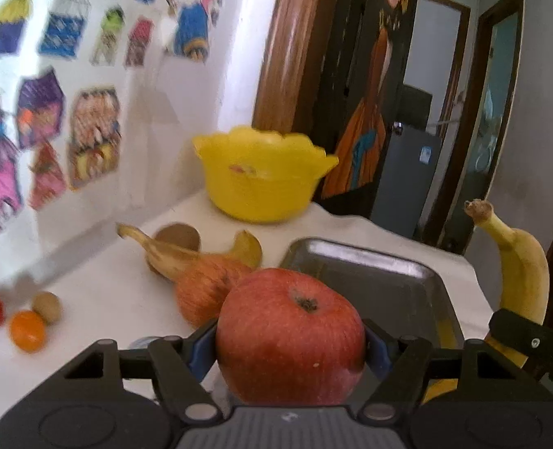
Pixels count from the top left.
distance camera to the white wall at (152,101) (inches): 13.7
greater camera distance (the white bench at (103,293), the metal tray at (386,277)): metal tray
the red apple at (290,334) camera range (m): 0.104
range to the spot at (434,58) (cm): 189.4
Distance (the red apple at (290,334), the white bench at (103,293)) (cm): 22.4
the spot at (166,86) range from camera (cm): 36.6
